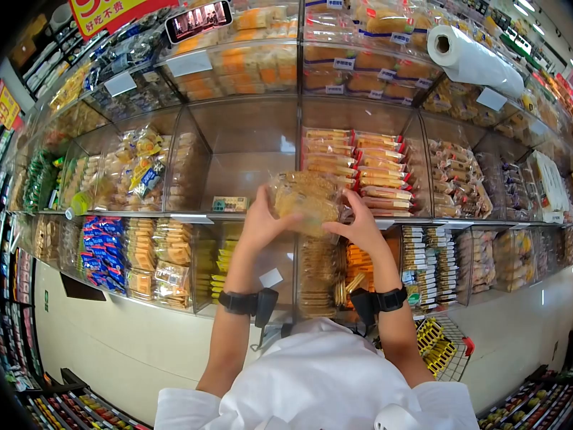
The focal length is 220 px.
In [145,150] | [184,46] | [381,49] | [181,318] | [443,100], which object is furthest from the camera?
[181,318]

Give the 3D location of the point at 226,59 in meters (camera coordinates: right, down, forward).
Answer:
(-0.129, -0.319, 0.359)

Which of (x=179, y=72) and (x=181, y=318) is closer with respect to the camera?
(x=179, y=72)

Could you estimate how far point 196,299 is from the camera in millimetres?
589

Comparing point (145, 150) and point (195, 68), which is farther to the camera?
point (145, 150)

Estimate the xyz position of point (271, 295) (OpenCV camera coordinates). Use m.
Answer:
(-0.028, 0.138, 0.362)

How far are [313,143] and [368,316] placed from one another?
43.0cm

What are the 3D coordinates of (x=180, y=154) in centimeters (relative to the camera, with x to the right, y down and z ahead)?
(-30.1, -17.1, 55.9)

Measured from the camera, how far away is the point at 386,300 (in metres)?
0.33

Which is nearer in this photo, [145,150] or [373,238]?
[373,238]

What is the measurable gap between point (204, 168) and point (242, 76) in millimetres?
325

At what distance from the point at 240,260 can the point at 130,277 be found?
55.1 cm

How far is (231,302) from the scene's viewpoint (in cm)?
33.8

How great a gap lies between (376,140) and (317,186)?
0.995 feet

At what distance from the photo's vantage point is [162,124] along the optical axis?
57.8cm

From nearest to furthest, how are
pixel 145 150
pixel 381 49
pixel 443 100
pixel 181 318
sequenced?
pixel 381 49, pixel 443 100, pixel 145 150, pixel 181 318

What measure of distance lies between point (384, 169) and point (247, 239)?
1.276ft

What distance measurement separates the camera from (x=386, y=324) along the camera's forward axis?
1.069ft

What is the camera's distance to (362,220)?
1.139 ft

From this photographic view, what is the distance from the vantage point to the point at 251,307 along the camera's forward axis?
348 millimetres

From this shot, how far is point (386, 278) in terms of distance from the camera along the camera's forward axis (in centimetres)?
33.3

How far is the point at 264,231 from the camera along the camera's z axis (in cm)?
35.5

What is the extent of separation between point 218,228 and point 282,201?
0.49 m
